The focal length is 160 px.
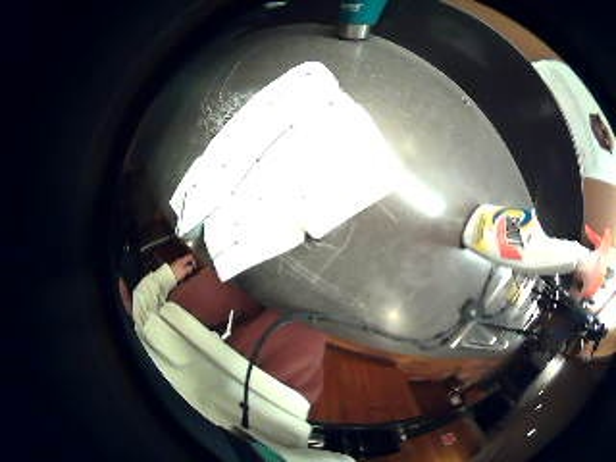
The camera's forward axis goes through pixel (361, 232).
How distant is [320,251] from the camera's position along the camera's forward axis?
0.252m

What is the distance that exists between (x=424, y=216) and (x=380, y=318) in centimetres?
21.7

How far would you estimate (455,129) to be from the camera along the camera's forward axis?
0.246 meters

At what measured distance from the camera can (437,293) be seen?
0.296 m

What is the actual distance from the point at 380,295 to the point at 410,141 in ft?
0.939

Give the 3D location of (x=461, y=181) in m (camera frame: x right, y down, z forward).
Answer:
(0.200, -0.102, 0.264)

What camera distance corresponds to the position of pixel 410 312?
295mm

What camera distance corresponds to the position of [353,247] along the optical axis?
256 millimetres

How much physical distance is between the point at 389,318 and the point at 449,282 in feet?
0.490

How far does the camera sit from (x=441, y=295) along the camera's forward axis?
0.299 meters

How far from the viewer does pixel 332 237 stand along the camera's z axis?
0.249 metres

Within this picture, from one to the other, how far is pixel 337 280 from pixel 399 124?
0.980ft

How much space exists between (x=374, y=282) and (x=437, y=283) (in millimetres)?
138

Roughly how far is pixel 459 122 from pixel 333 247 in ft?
1.214

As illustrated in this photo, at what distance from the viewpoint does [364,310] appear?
28.1cm

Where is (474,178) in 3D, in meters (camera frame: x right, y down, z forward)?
(0.243, -0.118, 0.267)

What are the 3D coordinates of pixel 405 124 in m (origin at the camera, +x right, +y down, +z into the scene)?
(0.080, -0.198, 0.235)

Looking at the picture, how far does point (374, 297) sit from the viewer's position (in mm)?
277
